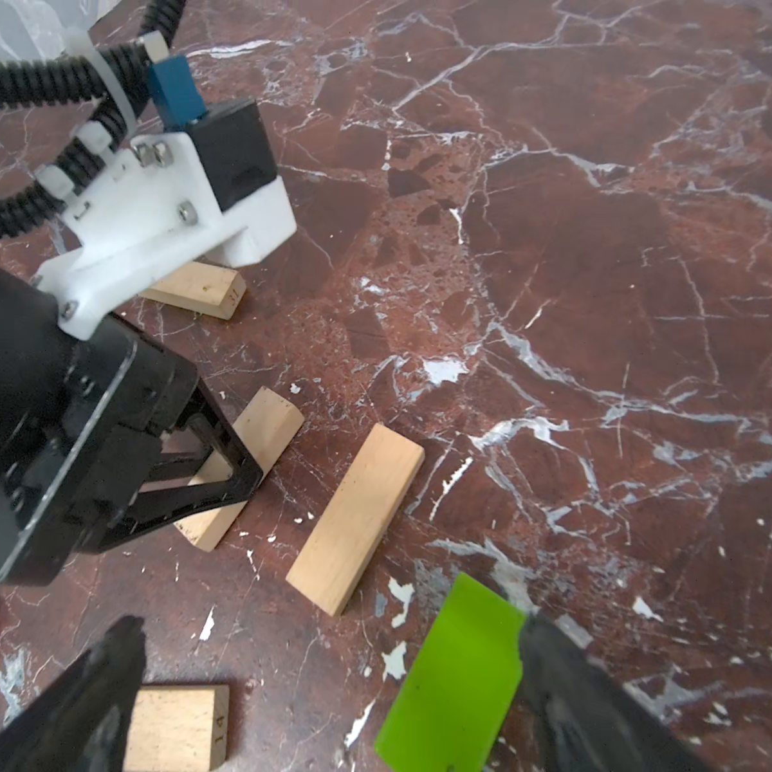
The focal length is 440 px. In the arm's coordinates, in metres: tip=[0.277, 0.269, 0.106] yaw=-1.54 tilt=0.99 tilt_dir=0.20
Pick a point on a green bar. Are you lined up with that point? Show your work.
Green bar: at (451, 675)
Where the gripper would land, going straight down: (380, 640)
Offset right in the image ≈ 0.027 m
Offset up in the image ≈ -0.010 m
Image right, in the arm's axes = (cos(yaw), sin(yaw)) = (cos(-1.54), sin(-1.54)) = (0.031, -1.000)
Image up, in the arm's axes = (-sin(yaw), cos(yaw)) = (1.000, 0.031)
Move = offset right × image right + offset up × image up = 0.027 × (0.031, -1.000) + (-0.010) × (1.000, 0.031) = (-0.009, -0.027) m
New position = tip + move = (0.277, 0.269) + (-0.009, -0.027) = (0.268, 0.242) m
Length of the move = √((-0.009)² + (-0.027)²) = 0.028 m
Lined up (within 0.02 m)? 0.028 ≥ 0.02, so no
